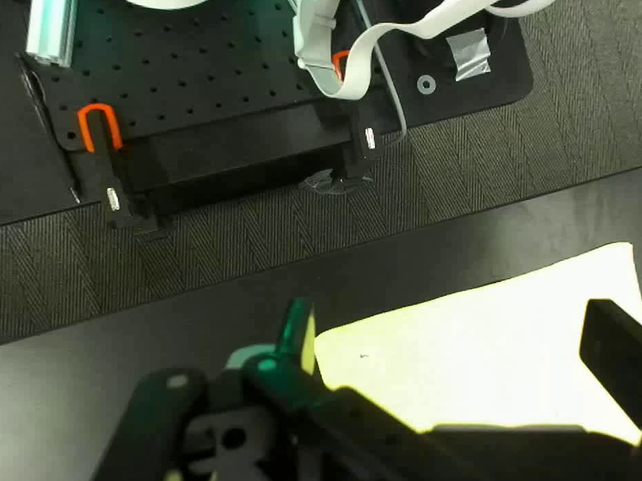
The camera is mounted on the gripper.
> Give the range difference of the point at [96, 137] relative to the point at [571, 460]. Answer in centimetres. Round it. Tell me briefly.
38 cm.
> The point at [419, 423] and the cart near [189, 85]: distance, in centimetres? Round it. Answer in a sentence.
It's about 41 cm.
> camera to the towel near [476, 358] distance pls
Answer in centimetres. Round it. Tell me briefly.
52 cm.
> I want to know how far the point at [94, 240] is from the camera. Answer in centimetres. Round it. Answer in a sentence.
That's 121 cm.
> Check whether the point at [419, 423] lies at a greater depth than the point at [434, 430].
Yes
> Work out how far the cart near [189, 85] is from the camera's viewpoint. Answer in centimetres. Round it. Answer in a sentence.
I'd say 49 cm.
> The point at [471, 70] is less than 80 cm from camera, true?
Yes
